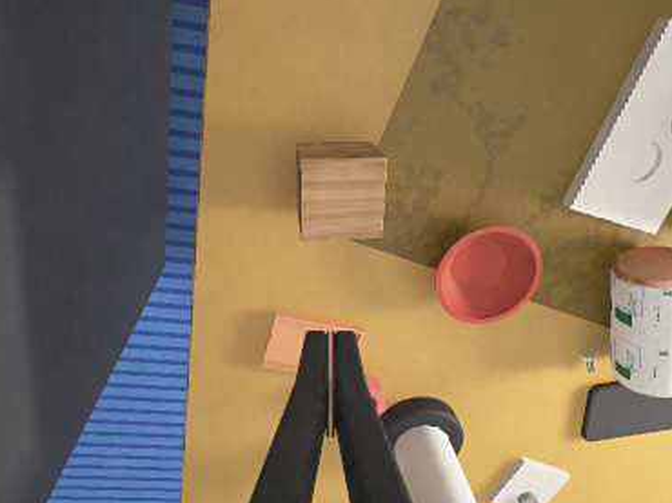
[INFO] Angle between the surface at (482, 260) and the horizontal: 0°
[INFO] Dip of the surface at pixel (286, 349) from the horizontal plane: 0°
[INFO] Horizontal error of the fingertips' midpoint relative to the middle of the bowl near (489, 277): 18cm
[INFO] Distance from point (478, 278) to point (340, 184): 17cm
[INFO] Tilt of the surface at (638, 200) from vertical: 90°
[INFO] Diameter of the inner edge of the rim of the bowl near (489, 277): 8cm
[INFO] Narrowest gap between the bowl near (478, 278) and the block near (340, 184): 7cm
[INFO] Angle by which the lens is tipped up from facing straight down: 25°
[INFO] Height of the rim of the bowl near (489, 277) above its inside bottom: 2cm
